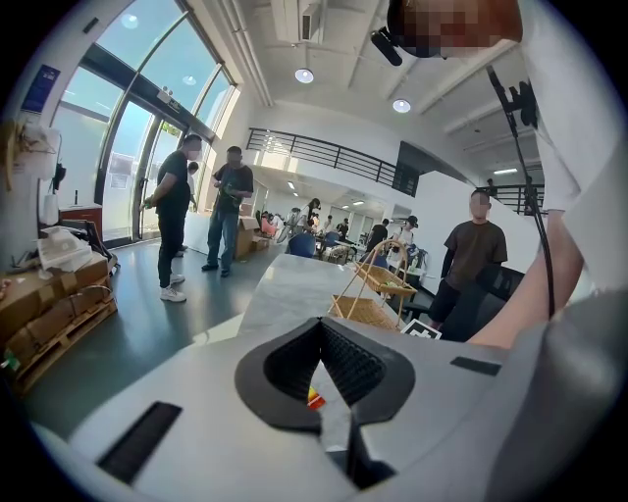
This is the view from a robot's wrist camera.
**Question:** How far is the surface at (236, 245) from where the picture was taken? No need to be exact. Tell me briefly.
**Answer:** 2.6 m.

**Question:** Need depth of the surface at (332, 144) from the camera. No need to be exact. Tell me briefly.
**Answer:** Approximately 4.3 m.

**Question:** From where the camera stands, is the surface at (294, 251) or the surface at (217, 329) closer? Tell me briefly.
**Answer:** The surface at (217, 329), it seems.

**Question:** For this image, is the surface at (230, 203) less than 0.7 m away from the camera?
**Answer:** nope

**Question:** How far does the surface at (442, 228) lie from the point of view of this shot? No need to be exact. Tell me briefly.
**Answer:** Close to 3.3 m.

